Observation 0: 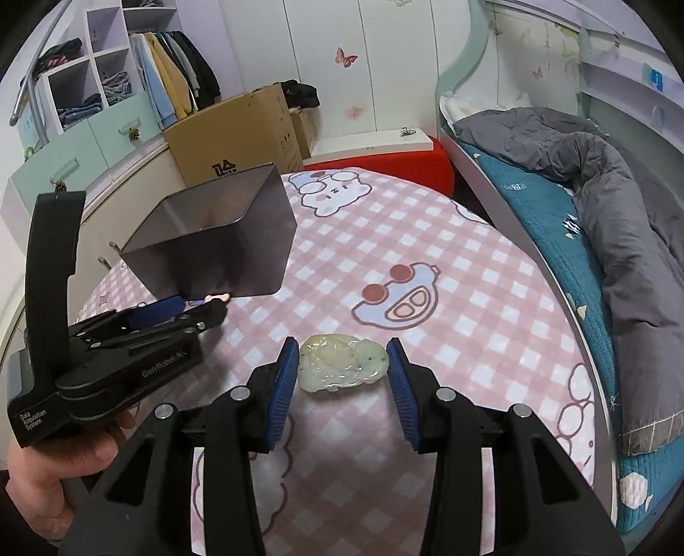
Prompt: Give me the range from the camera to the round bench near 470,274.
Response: 17.5 cm

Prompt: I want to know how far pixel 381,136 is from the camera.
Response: 130.2 cm

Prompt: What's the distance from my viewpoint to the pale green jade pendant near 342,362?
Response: 11.7 cm

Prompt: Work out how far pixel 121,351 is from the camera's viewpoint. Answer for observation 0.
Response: 8.2 cm

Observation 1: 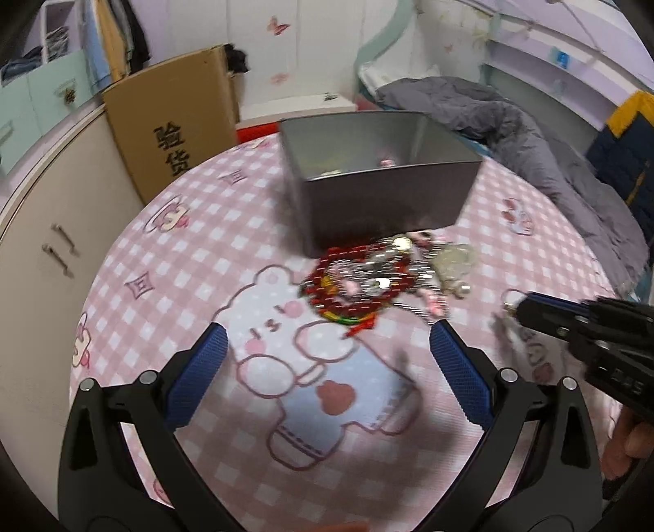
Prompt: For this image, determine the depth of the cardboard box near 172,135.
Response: 69.3 cm

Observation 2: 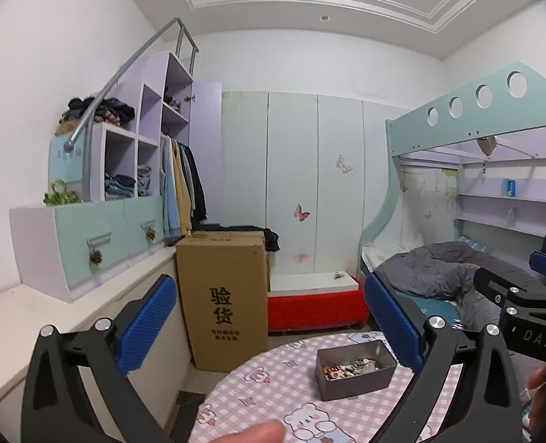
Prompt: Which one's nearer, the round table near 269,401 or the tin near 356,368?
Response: the round table

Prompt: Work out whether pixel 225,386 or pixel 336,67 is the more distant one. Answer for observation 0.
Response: pixel 336,67

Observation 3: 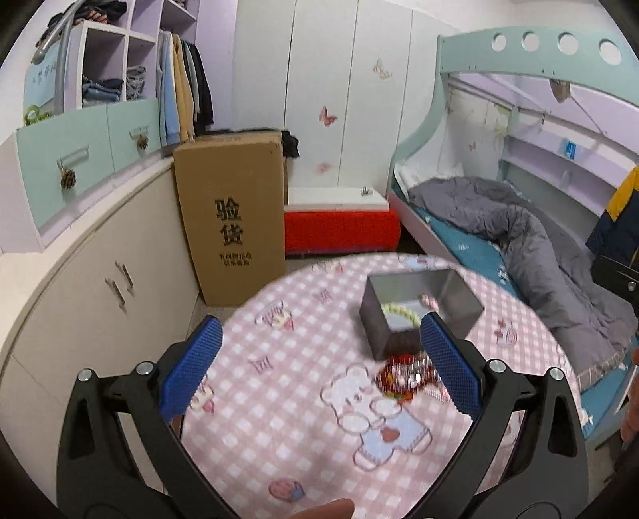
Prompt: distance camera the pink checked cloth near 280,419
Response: 20.5 cm

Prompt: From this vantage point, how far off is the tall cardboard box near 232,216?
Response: 96.1 cm

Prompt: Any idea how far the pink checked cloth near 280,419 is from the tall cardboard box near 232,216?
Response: 87.5 cm

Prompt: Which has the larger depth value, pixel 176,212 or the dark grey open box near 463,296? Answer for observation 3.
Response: pixel 176,212

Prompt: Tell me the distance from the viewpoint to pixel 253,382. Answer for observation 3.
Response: 24.0 cm

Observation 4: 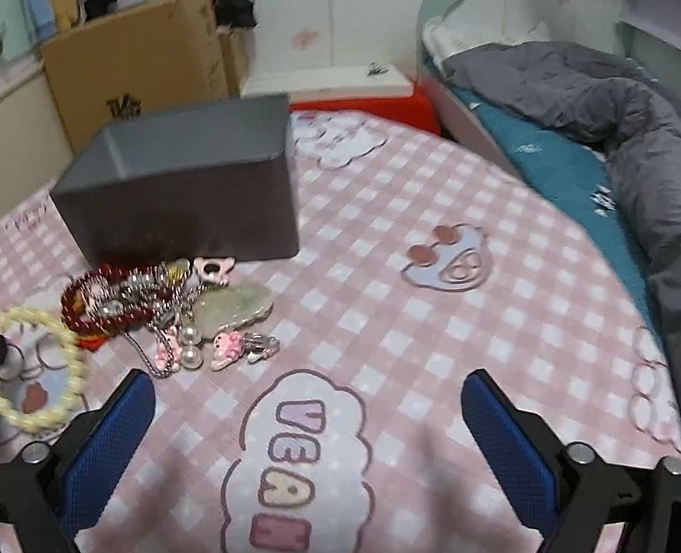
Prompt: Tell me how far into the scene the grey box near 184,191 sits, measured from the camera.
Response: 18.4 cm

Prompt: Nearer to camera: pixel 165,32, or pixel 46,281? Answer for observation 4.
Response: pixel 46,281

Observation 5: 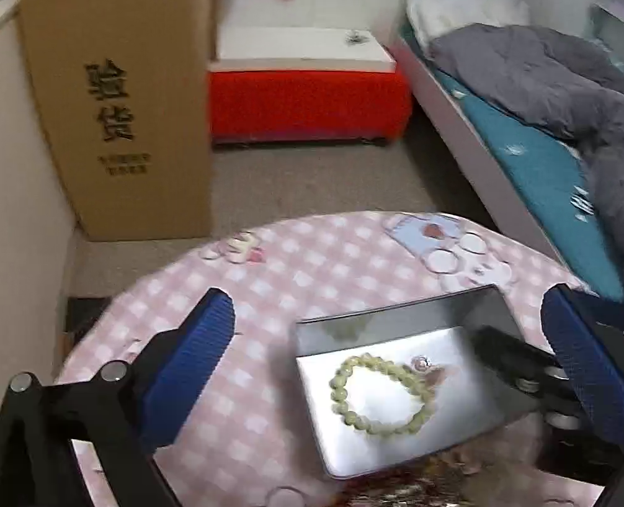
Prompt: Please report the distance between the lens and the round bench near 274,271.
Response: 31.4 cm

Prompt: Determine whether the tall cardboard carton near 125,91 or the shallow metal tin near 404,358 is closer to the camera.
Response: the shallow metal tin

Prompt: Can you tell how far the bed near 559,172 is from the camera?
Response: 89.4 cm

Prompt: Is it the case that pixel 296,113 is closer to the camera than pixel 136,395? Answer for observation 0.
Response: no

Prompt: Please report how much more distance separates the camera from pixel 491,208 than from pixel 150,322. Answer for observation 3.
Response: 45.7 cm

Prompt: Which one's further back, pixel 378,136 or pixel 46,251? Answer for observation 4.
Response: pixel 378,136

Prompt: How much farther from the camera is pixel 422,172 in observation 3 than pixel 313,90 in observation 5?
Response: 41.4 cm

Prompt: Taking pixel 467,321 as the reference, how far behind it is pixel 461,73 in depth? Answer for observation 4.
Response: 96.2 cm

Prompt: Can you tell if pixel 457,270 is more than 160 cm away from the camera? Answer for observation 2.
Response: no

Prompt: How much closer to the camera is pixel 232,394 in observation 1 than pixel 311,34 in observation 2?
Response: 145.8 cm

